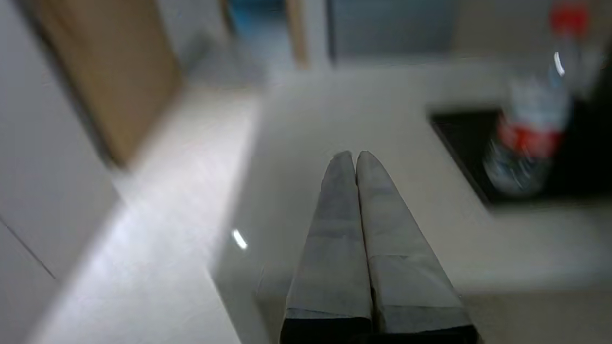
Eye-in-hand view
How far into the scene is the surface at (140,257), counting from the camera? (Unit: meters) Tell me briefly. Roughly 1.66 meters.
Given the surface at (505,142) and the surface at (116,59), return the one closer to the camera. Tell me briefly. Should be the surface at (505,142).
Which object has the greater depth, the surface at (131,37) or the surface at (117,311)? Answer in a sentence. The surface at (131,37), it's more distant.
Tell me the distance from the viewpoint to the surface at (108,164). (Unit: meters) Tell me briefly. About 2.24 meters.
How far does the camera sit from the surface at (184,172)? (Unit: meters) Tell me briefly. Roughly 2.22 meters from the viewpoint.
